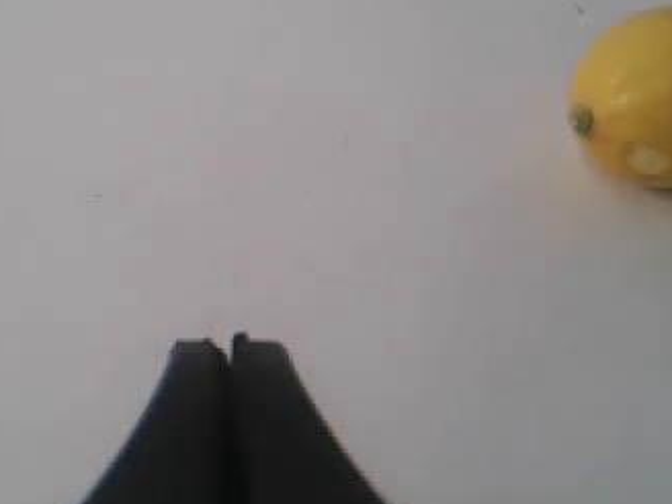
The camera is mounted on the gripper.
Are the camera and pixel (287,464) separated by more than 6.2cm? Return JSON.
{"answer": true}
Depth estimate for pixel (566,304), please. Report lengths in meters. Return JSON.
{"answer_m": 0.302}
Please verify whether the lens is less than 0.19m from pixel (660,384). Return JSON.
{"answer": false}
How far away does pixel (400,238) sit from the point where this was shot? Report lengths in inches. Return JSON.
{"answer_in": 12.4}
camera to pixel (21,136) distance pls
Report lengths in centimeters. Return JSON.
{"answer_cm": 33.8}
